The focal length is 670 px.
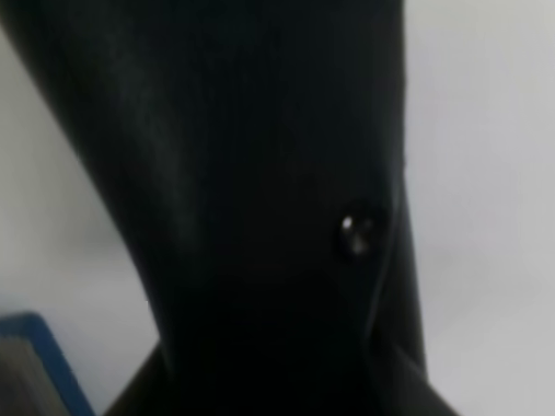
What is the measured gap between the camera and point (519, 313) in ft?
0.820

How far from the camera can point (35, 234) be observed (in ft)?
0.842

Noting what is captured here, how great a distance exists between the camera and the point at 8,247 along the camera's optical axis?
26.1cm

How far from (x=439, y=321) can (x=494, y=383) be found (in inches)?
1.50

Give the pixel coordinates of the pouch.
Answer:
[256,170]

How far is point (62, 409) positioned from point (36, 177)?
10.1 centimetres

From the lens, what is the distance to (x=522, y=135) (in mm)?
218

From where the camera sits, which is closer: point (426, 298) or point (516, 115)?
point (516, 115)

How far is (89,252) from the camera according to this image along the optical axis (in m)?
0.258

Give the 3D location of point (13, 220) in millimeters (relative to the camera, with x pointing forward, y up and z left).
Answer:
(255, -5, 98)

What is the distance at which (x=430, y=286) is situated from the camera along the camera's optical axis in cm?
24.9

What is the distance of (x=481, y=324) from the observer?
254 mm

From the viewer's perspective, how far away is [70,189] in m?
0.245

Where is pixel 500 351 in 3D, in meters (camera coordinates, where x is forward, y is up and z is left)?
(0.259, -0.056, -0.087)

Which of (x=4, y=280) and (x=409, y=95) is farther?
(x=4, y=280)

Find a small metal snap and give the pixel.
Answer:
[356, 231]

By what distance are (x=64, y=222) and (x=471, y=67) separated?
0.154 meters

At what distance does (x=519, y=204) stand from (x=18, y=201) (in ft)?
0.587
